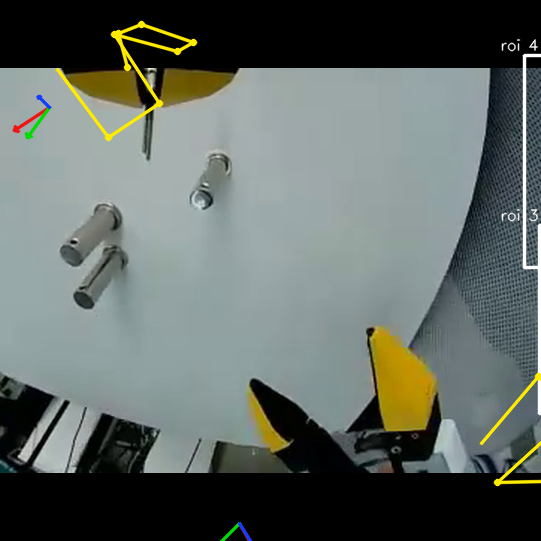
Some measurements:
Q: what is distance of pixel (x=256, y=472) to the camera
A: approximately 260 cm
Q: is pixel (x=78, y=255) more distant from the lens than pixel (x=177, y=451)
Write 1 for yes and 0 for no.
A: 0
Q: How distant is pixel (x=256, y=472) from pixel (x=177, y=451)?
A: approximately 125 cm
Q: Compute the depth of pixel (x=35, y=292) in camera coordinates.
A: approximately 31 cm
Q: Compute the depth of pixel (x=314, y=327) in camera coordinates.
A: approximately 31 cm
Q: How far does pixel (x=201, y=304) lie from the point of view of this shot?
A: approximately 30 cm
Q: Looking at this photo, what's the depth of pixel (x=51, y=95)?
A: approximately 17 cm
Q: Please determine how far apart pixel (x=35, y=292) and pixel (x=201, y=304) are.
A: approximately 22 cm
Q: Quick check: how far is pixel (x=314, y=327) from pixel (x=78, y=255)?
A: approximately 22 cm
